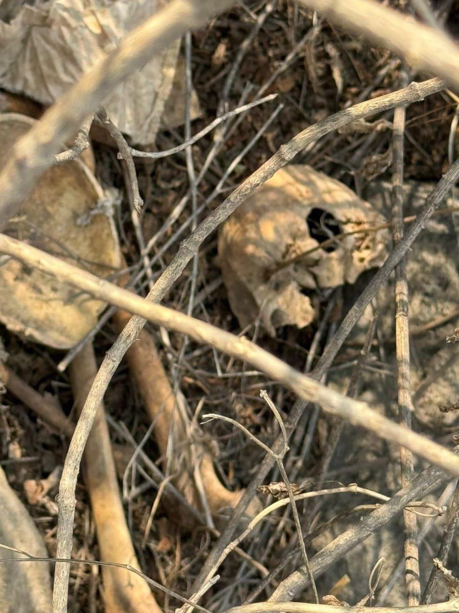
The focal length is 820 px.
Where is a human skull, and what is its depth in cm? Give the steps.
Pixel: (294, 247)
Endpoints: (228, 299), (359, 198)
Size in the image = √((359 − 228)² + (299 − 198)²) = 165 px
Physical size ≈ 12.5 cm
Distance = focal length × physical size / size in the image = 820 × 12.5 / 165 = 62.1 cm
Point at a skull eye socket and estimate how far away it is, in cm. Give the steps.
Pixel: (323, 228)
Endpoints: (313, 208), (333, 251)
Size in the image = √((333 − 313)² + (251 − 208)²) = 47 px
Physical size ≈ 3.7 cm
Distance = focal length × physical size / size in the image = 820 × 3.7 / 47 = 64.6 cm
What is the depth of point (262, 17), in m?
0.66
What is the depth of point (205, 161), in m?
0.68
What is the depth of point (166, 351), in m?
0.66
